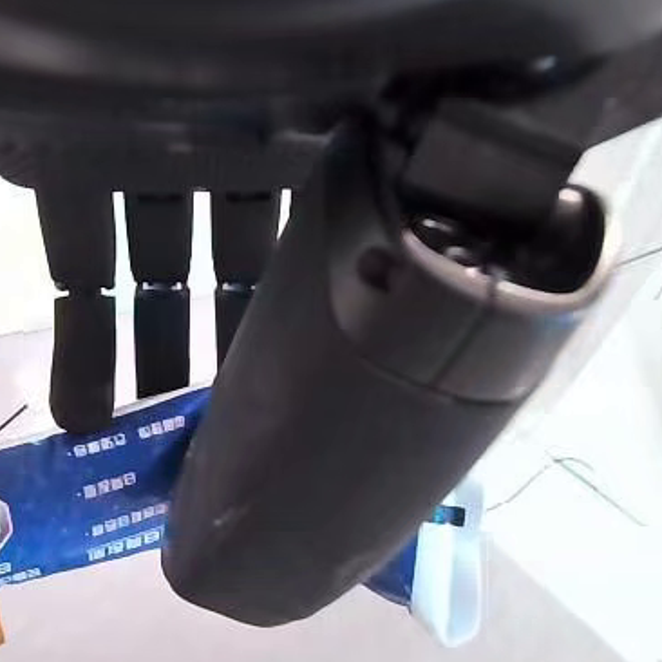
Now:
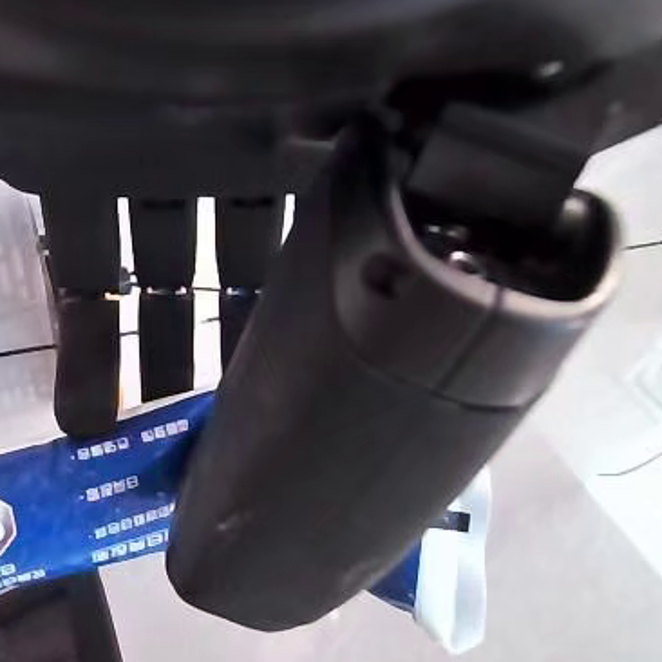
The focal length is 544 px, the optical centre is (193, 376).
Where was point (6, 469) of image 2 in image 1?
on the gripper
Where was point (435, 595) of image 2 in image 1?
moved
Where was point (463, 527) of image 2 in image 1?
moved
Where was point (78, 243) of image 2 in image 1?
on the gripper
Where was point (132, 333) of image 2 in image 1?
moved
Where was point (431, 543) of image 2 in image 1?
moved
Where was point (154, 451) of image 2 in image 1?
on the gripper
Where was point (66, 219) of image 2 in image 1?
on the gripper
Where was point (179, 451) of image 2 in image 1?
on the gripper
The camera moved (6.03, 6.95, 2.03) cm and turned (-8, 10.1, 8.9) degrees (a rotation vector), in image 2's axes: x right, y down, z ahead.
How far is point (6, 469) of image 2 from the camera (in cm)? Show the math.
Same point in image 1: it moves with the camera, so can't triangulate
Depth by eye ≈ 5.6 cm
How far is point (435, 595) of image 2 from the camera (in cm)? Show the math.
Same point in image 1: it moved, so can't triangulate
Depth by eye ≈ 11.2 cm
